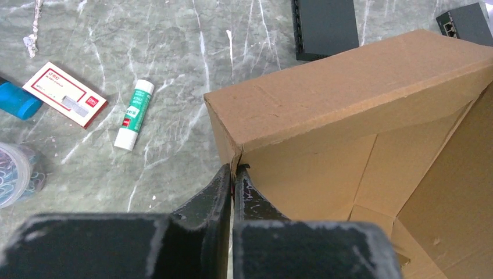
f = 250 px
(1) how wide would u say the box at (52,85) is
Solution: Just about 3.6 centimetres.
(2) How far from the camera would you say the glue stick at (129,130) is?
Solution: I'd say 27.4 centimetres.
